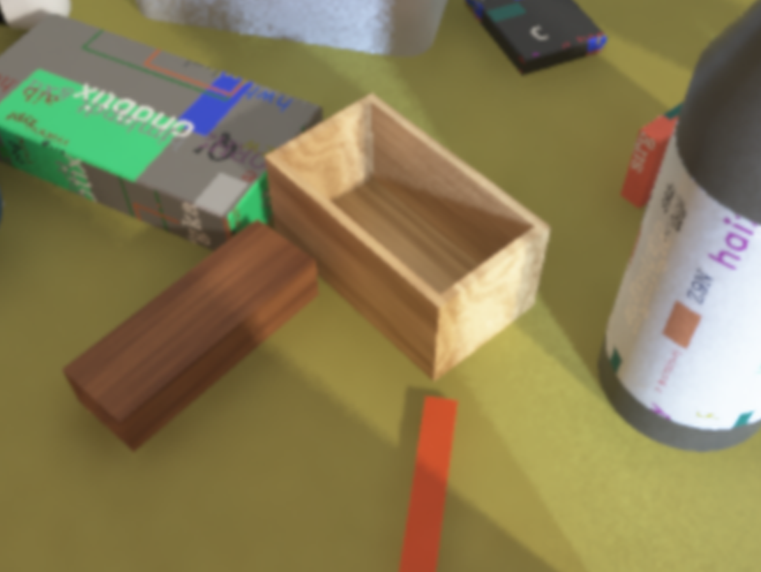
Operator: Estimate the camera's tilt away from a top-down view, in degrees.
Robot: 38°
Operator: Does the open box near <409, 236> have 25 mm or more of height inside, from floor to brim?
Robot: yes
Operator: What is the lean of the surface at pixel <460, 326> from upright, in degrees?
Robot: 0°
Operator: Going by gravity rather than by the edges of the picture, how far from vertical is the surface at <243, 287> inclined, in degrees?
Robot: 90°
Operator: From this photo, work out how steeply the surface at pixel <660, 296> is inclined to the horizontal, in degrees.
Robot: 90°
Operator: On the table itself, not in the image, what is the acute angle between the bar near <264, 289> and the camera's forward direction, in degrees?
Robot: 42°
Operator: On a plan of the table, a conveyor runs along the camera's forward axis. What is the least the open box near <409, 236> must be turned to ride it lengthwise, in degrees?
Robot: 41°
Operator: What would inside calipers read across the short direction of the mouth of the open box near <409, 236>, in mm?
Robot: 41 mm
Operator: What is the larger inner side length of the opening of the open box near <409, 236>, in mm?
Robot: 79 mm
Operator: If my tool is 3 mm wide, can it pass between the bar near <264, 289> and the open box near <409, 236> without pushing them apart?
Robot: yes
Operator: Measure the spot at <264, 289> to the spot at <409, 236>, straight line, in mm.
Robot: 63 mm
